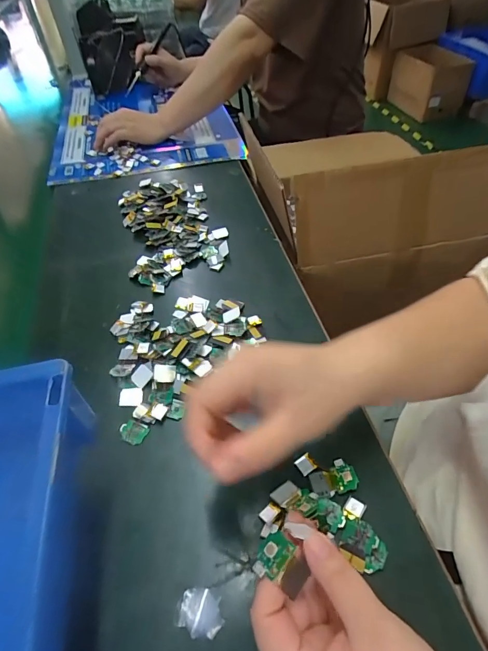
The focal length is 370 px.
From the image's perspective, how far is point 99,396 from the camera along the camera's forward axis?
37.6 cm

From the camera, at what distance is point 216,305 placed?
45.6 centimetres

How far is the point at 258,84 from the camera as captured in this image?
3.074 feet

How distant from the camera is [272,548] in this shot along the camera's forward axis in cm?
22.3

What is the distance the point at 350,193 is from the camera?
52.5 centimetres

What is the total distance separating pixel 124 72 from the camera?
95.5cm

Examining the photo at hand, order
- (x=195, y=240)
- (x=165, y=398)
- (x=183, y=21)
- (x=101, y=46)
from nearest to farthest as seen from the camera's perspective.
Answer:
1. (x=165, y=398)
2. (x=195, y=240)
3. (x=101, y=46)
4. (x=183, y=21)

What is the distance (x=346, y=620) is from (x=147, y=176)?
679 millimetres

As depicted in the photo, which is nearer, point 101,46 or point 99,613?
point 99,613

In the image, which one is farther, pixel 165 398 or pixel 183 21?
pixel 183 21

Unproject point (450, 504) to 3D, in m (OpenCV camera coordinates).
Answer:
(0.184, 0.159, 0.331)

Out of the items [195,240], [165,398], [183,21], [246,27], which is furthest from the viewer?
[183,21]

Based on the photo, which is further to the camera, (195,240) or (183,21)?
(183,21)

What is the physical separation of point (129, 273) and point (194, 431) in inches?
13.33

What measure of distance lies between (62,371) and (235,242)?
13.73 inches

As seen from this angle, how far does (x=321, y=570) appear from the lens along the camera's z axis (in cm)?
20.9

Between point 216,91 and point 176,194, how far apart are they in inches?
14.94

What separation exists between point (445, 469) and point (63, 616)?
1.104ft

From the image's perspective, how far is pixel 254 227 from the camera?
0.562 m

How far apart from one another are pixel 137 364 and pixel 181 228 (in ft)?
0.812

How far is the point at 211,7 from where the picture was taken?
177.2 cm

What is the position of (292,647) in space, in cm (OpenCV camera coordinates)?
(2.6, 17.1, 19.8)

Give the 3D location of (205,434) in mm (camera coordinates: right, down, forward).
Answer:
(-22, 61, 211)
